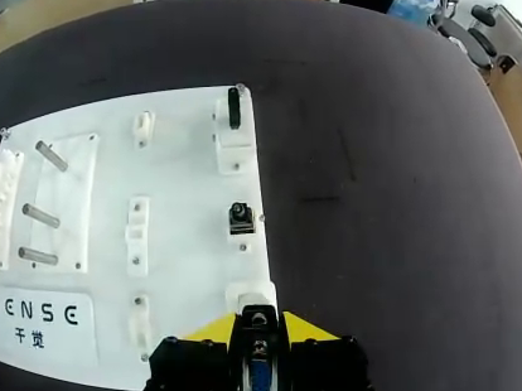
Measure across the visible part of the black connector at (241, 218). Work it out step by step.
Actual size: about 2.1 cm
Opposite edges: (240, 202), (242, 233)
Size in the image = sqrt((242 - 240)^2 + (233 - 202)^2) = 31 px
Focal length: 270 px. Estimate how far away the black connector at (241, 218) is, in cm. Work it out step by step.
Distance from the camera = focal length * actual size / size in the image = 270 * 2.1 / 31 = 18.3 cm
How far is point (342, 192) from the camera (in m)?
0.22
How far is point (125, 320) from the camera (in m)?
0.16
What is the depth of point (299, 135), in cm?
22.9
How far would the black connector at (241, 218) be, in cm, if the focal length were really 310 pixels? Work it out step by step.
Distance from the camera = focal length * actual size / size in the image = 310 * 2.1 / 31 = 21.0 cm
